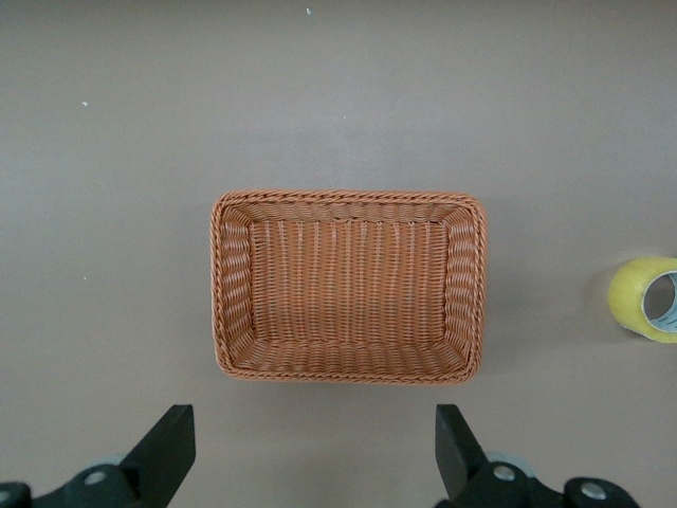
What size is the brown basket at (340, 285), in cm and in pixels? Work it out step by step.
Actual size: about 33.8 cm
Edges: (213, 284), (483, 289)
Apparent size = sqrt((483 - 213)^2 + (289 - 284)^2) = 270 px
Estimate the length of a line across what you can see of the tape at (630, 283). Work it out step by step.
Actual size: about 10.4 cm
Edges: (642, 257), (642, 334)
Apparent size = 334 - 257 = 77 px
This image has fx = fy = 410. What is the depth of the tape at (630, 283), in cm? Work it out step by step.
Distance = focal length * actual size / apparent size = 410 * 10.4 / 77 = 55.4 cm
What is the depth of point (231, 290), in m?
0.542
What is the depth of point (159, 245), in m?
0.579
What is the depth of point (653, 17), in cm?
52.7
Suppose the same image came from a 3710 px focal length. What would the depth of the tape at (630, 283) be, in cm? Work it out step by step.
Distance = focal length * actual size / apparent size = 3710 * 10.4 / 77 = 501.1 cm
